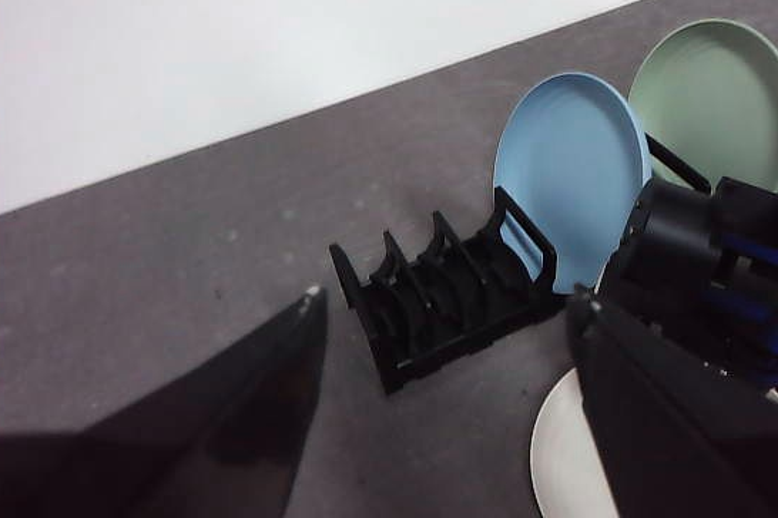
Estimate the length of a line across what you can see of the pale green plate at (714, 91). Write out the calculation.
Actual span ≈ 13.8 cm
Edge pixels: (683, 159), (774, 45)
Span in pixels = √((774 − 683)² + (159 − 45)²) = 146 px
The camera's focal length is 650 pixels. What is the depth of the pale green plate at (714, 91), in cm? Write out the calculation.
Distance = focal length × actual span / span in pixels = 650 × 13.8 / 146 = 61.4 cm
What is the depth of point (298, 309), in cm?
11.8
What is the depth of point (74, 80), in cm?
75.6
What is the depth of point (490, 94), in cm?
87.8
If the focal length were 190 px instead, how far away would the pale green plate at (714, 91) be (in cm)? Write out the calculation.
Distance = focal length × actual span / span in pixels = 190 × 13.8 / 146 = 18.0 cm
